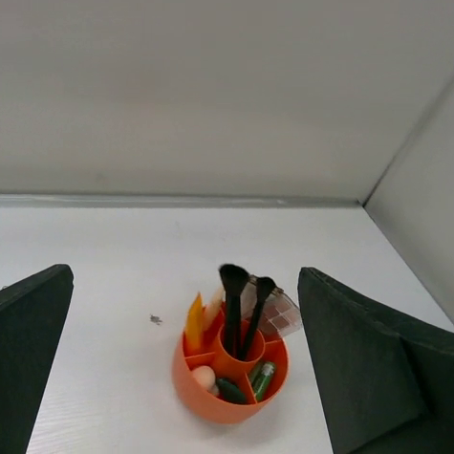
- How far must you still advance to be level with the holder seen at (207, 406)? [centimeters] A rough figure will do.
- 4 centimeters
- Tell me whether the jaws would still fall short of the thin black brush seen at (233, 276) once pushed 8 centimeters along their axis.
- yes
- To get my fingers lined up with the thin black brush seen at (233, 276), which way and how far do I move sideways? [centimeters] A rough figure will do.
- 5 centimeters to the right
- Is the holder left or right of the robot hand?
- right
